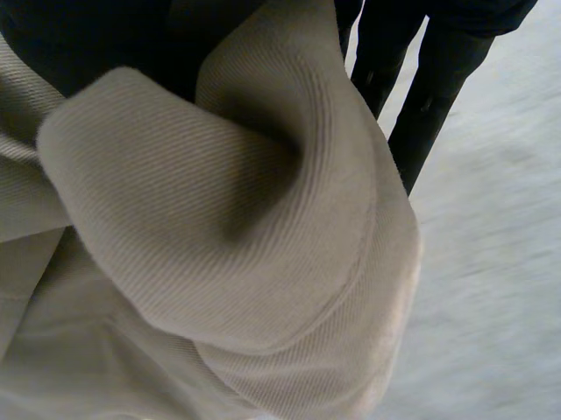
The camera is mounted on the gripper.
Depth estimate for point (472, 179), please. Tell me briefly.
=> Looks like 530 mm.
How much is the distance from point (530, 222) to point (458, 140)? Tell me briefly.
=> About 160 mm.
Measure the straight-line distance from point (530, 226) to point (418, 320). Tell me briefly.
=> Just about 213 mm.
